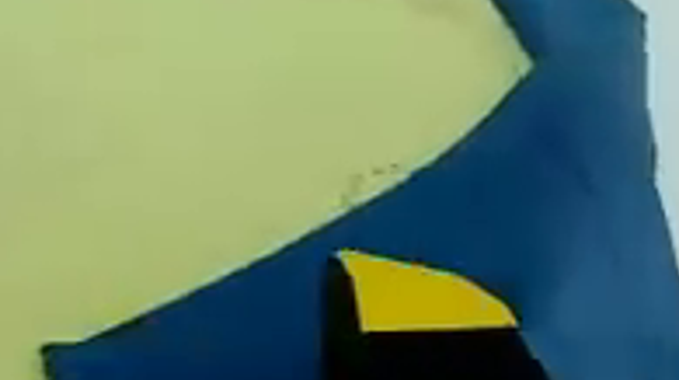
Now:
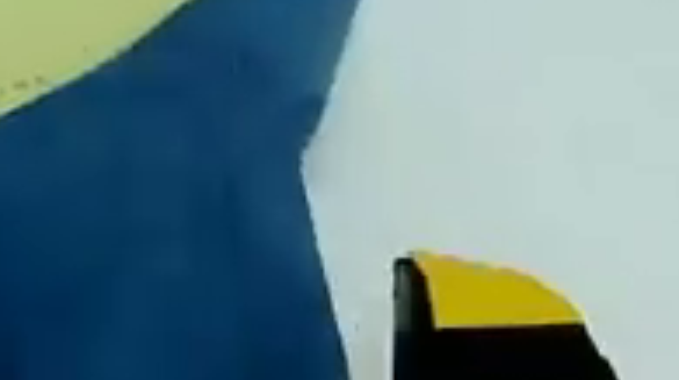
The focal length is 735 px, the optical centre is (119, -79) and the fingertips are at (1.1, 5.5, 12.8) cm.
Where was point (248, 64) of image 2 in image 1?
[595, 149]
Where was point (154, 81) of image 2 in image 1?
[515, 169]
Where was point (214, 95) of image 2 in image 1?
[573, 183]
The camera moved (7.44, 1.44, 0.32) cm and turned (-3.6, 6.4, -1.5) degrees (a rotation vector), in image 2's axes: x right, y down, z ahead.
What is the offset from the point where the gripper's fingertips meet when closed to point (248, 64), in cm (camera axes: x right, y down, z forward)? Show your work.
Match in image 1: (595, 149)
Lens distortion: too large to triangulate
Depth by eye ≈ 18.8 cm
Right of the camera ≈ 3.4 cm
Down from the camera ≈ 3.8 cm
Offset = (right, down, depth) - fingertips = (3.4, 3.8, 18.8) - (1.1, 5.5, 12.8) = (2.3, -1.7, 6.0) cm
Between the fingers? no
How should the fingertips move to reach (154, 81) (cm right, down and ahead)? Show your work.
Match in image 1: (515, 169)
Lens distortion: too large to triangulate
Depth by eye ≈ 18.8 cm
Right of the camera = (x - centre x) · depth / focal length = (154 - 119) · 18.8 / 735 = 0.9 cm
Down from the camera = (y - centre y) · depth / focal length = (81 - (-79)) · 18.8 / 735 = 4.1 cm
Offset = (right, down, depth) - fingertips = (0.9, 4.1, 18.8) - (1.1, 5.5, 12.8) = (-0.2, -1.4, 6.0) cm
Between the fingers? no
